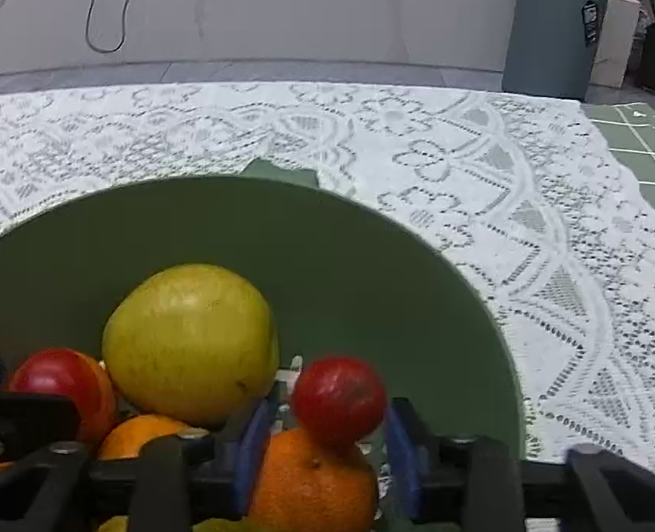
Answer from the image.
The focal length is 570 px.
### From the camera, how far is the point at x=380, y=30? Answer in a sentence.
The camera sees the point at x=380, y=30 at a depth of 61.2 inches.

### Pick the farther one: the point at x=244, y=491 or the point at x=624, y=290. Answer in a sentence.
For the point at x=244, y=491 versus the point at x=624, y=290, the deeper object is the point at x=624, y=290.

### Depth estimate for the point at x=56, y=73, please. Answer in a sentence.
From the lens, the point at x=56, y=73 is about 62.3 inches away.

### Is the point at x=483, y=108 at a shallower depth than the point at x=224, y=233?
Nope.

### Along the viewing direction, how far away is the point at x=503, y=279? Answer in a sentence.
The point at x=503, y=279 appears at a camera distance of 12.0 inches.

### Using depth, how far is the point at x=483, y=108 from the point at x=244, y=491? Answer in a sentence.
Measured in 3D, the distance from the point at x=483, y=108 to the point at x=244, y=491 is 17.4 inches.

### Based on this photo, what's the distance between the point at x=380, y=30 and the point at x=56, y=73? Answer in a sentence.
Between the point at x=380, y=30 and the point at x=56, y=73, the distance is 39.1 inches.

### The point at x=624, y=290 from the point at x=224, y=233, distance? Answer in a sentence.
In the real scene, the point at x=624, y=290 and the point at x=224, y=233 are separated by 8.9 inches, point to point.

